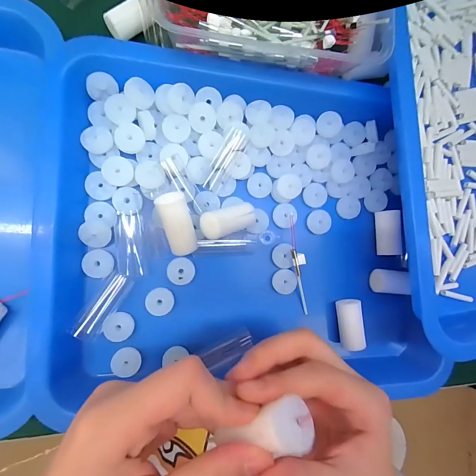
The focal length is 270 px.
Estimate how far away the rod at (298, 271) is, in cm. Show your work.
Opposite edges: (289, 216), (307, 315)
Real size ≈ 8.5 cm
Size in pixels = √((307 - 289)² + (315 - 216)²) = 101 px
Depth = focal length × real size / size in pixels = 270 × 8.5 / 101 = 22.7 cm
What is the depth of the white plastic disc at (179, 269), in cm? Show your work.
Opposite edges: (166, 271), (195, 271)
Real size ≈ 2.3 cm
Size in pixels = 195 - 166 = 29 px
Depth = focal length × real size / size in pixels = 270 × 2.3 / 29 = 21.4 cm
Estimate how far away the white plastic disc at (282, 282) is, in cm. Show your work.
Opposite edges: (271, 282), (297, 282)
Real size ≈ 2.2 cm
Size in pixels = 297 - 271 = 26 px
Depth = focal length × real size / size in pixels = 270 × 2.2 / 26 = 22.8 cm
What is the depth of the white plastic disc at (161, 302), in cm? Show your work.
Opposite edges: (144, 302), (174, 302)
Real size ≈ 2.3 cm
Size in pixels = 174 - 144 = 30 px
Depth = focal length × real size / size in pixels = 270 × 2.3 / 30 = 20.7 cm
